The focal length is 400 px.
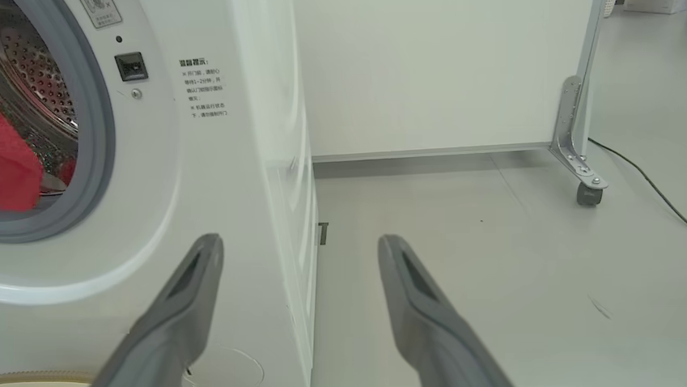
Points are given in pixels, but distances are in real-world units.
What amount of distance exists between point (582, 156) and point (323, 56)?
629 mm

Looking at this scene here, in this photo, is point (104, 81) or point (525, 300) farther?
point (525, 300)

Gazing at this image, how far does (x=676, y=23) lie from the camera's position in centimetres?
212.1

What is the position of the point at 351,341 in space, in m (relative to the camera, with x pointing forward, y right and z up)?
(0.599, 0.012, -0.221)

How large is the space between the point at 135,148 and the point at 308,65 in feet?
1.946

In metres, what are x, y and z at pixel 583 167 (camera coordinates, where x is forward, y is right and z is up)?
(0.900, 0.490, 0.052)

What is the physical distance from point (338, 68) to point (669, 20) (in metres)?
2.151

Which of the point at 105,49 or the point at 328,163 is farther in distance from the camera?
the point at 328,163

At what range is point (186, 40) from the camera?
0.257 m

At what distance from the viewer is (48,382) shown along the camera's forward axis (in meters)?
0.397

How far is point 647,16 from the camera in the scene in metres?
2.277

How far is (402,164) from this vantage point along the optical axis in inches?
41.81

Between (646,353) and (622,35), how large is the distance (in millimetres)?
1866

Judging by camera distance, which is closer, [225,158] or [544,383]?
[225,158]

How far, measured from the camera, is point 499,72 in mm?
871

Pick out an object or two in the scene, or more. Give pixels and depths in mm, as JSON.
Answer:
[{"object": "black square latch", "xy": [130, 65], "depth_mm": 279}]

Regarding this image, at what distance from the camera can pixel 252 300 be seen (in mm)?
393

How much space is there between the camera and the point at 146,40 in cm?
26.8
